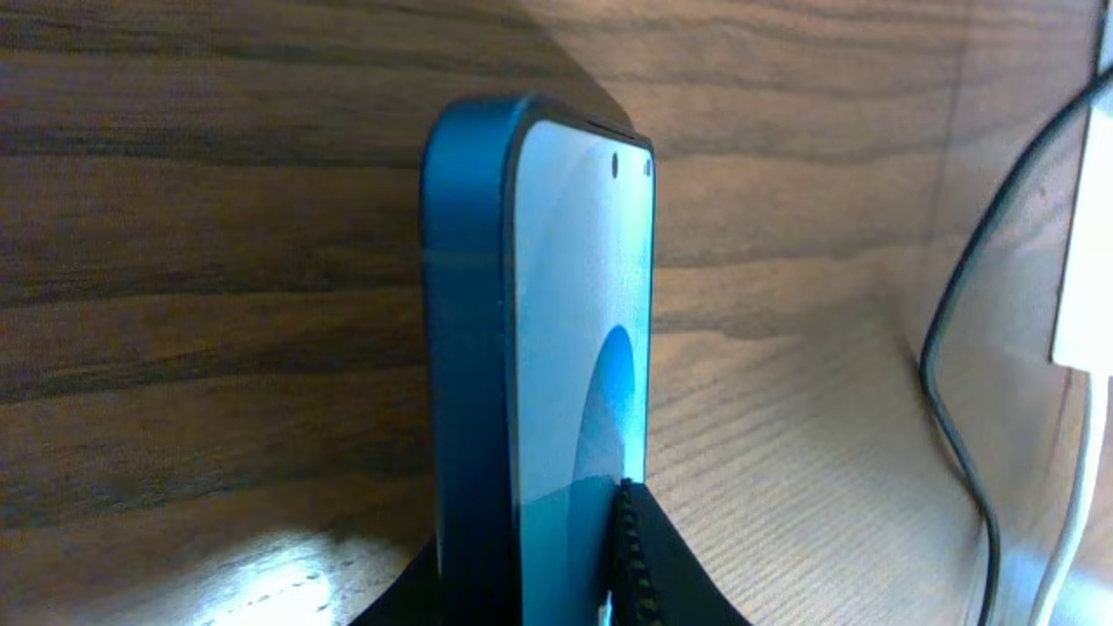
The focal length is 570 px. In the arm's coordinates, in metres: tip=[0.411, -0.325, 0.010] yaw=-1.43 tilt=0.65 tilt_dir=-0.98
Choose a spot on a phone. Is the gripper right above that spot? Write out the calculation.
Phone: pixel (539, 174)
Spot straight below the gripper: (517, 481)
Offset right in the image ~ -0.019 m (measured in the arm's xy plane; from this camera angle, the point appears right of the landing spot)
Offset up in the image ~ 0.054 m
Image right, in the arm's axes = (cos(yaw), sin(yaw)) = (cos(-1.43), sin(-1.43)) = (0.140, -0.990)
Image up, in the arm's axes = (-sin(yaw), cos(yaw)) = (0.990, 0.140)
Move = offset right * image right + offset up * image up = -0.019 * (0.140, -0.990) + 0.054 * (0.990, 0.140) = (0.051, 0.026) m
Target = tip + move = (0.411, -0.325) + (0.051, 0.026) = (0.462, -0.299) m
Length of the move = sqrt(0.051**2 + 0.026**2) = 0.057 m
Lined up (within 0.02 m)? 0.057 >= 0.02, so no
